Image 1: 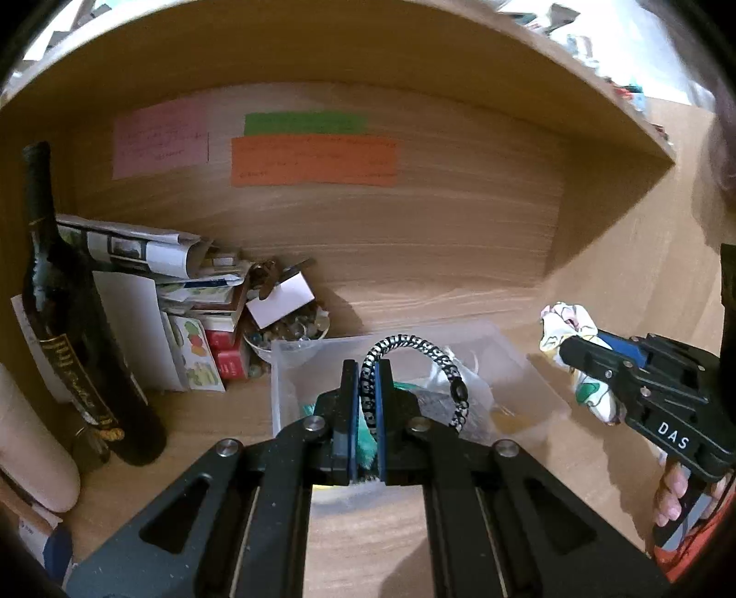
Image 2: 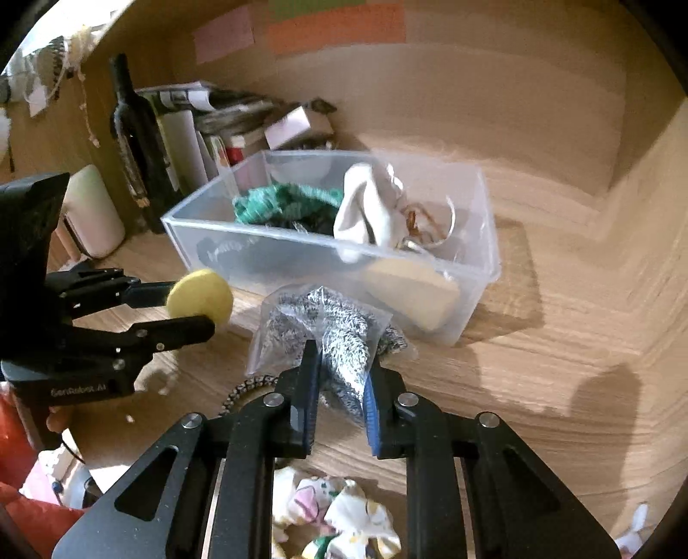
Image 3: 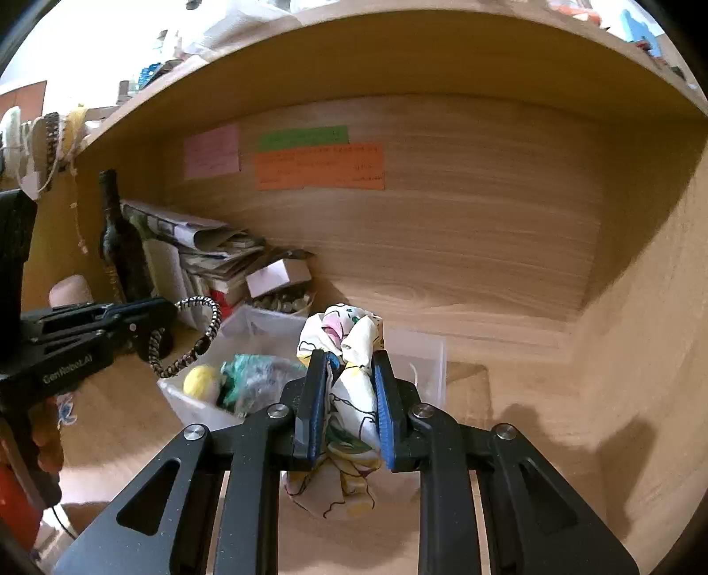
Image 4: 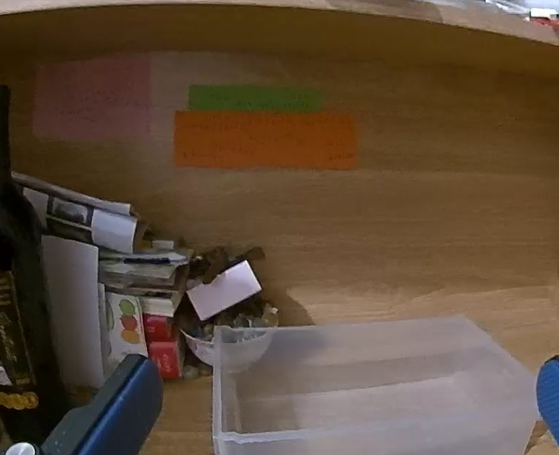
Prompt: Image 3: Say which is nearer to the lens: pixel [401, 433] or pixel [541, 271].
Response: Pixel [401, 433].

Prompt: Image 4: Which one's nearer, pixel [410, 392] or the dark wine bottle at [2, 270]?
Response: The dark wine bottle at [2, 270].

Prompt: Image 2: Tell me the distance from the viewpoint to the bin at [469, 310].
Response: 12.9 cm.

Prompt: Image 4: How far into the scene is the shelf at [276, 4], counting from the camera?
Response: 27.8 cm.

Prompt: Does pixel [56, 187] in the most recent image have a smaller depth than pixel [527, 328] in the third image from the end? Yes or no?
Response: No.

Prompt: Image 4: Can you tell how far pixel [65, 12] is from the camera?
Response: 27.8 cm.

